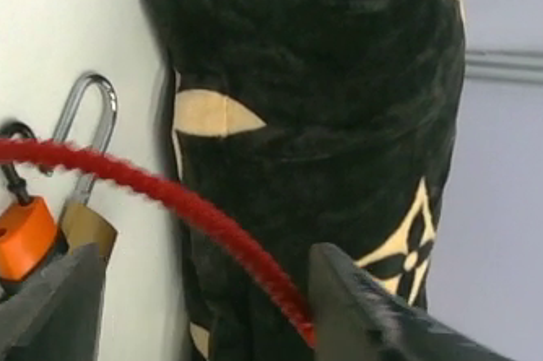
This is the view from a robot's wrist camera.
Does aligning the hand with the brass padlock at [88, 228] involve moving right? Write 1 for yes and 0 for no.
0
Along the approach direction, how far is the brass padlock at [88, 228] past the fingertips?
0.150 metres
